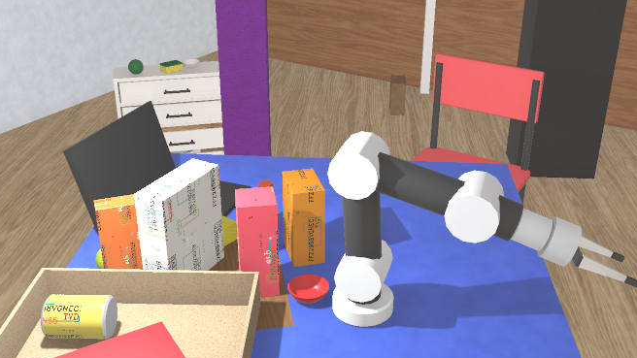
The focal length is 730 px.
Which is farther from the spot the photo was taken from, the can at x=79, y=316 or the box at x=304, y=216? the box
Let me check the distance from the bowl at x=308, y=288 to the can at x=79, y=316. [cm] Round it. Say it as you would aloud. forty-two centimetres
What depth does the camera see the spot at pixel x=335, y=252 at in cm? Round it. Say it as you would aloud. one hundred fifty-five centimetres
Estimate depth: the bowl at x=308, y=288. [cm] Round it. Say it as you would aloud. one hundred forty-three centimetres
Under 70 centimetres from the camera, the spot at pixel x=90, y=238? Write 1 for yes and 0 for no. 0
The spot at pixel x=274, y=295 vs the spot at pixel x=172, y=356, which is nearer the lens? the spot at pixel x=172, y=356
Compared with the spot at pixel x=71, y=322, is the spot at pixel x=229, y=179 farther from the camera? Write 1 for yes and 0 for no. 1
